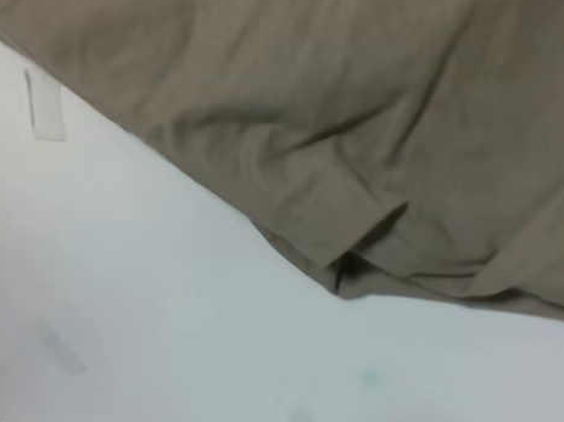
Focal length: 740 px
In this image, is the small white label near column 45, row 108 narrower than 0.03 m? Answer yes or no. Yes.
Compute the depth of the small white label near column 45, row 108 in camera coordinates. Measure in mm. 313 mm.
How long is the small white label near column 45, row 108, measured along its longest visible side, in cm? 2.9 cm.
